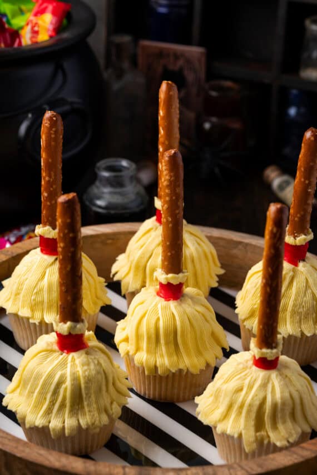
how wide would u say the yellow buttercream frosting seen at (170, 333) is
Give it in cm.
Approximately 7.1 cm.
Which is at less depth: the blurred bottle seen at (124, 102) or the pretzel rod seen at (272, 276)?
The pretzel rod.
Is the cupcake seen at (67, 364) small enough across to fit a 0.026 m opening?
No.
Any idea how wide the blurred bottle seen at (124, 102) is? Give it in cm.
Approximately 4.7 cm.
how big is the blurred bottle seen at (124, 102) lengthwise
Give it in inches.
Approximately 5.9 in.
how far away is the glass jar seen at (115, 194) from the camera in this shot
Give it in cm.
Approximately 121.1 cm.
